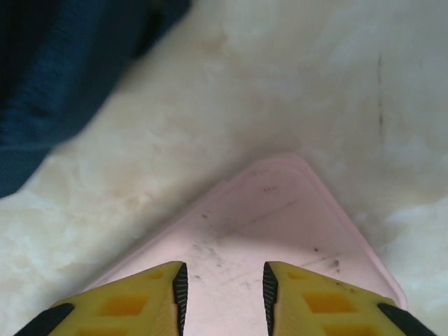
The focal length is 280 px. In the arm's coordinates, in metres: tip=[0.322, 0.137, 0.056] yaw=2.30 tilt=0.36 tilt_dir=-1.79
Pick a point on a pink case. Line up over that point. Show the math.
Pink case: pixel (280, 231)
Spot straight below the gripper: (244, 228)
Offset right in the image ≈ 0.018 m
Offset up in the image ≈ -0.001 m
Image right, in the arm's axes = (cos(yaw), sin(yaw)) = (cos(2.30), sin(2.30)) = (-0.666, 0.746)
Image up, in the arm's axes = (-sin(yaw), cos(yaw)) = (-0.746, -0.666)
Move = offset right * image right + offset up * image up = 0.018 * (-0.666, 0.746) + (-0.001) * (-0.746, -0.666) = (-0.011, 0.014) m
New position = tip + move = (0.322, 0.137) + (-0.011, 0.014) = (0.311, 0.151) m
Length of the move = sqrt((-0.011)^2 + 0.014^2) = 0.018 m
Lined up already (within 0.02 m)? 0.018 < 0.02, so yes
